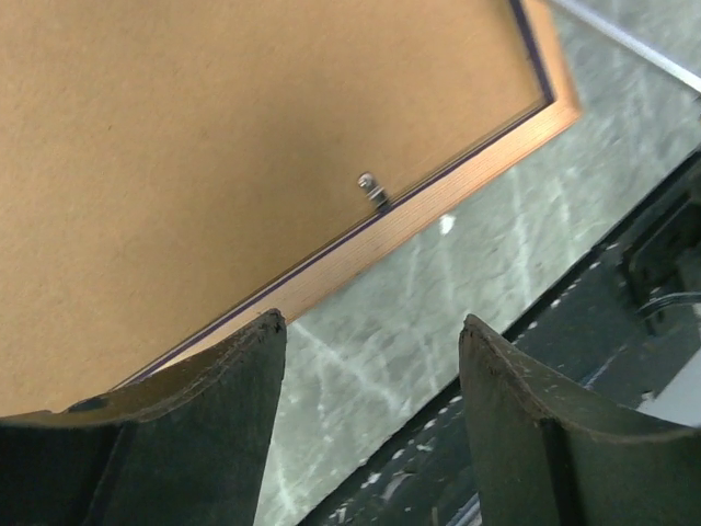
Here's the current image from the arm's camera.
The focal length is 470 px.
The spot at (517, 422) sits 7.7 cm from the camera.
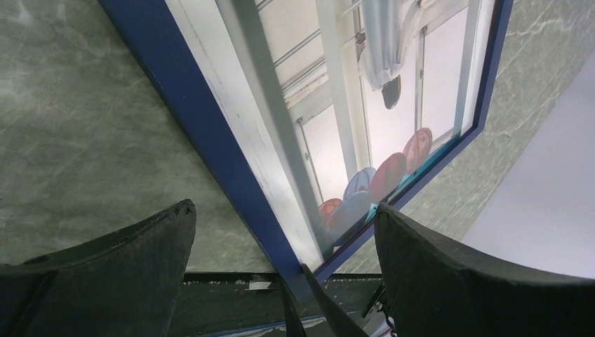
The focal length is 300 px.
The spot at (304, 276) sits 29.9 cm from the camera.
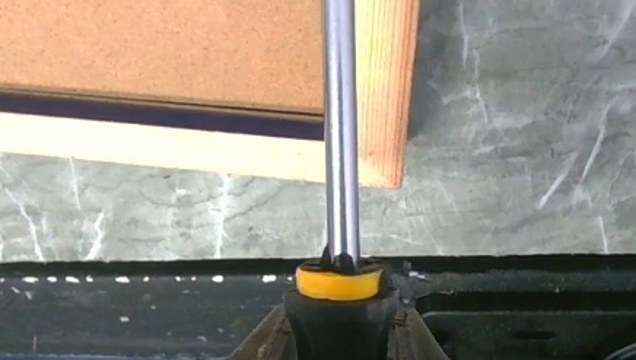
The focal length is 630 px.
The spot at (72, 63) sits 17.8 cm from the camera.
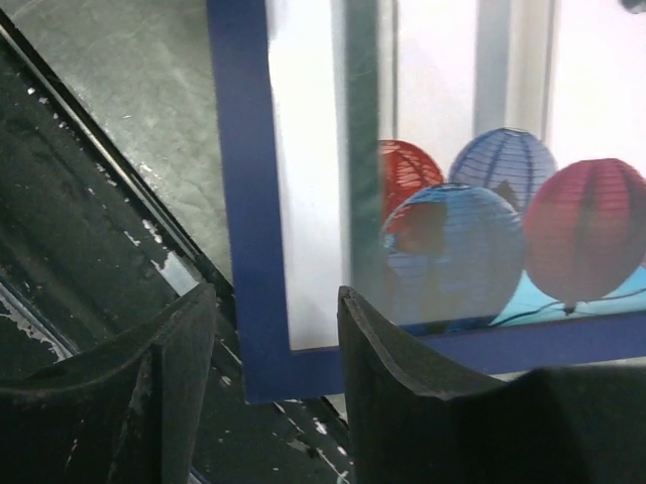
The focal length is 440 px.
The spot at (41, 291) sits 17.1 cm from the camera.
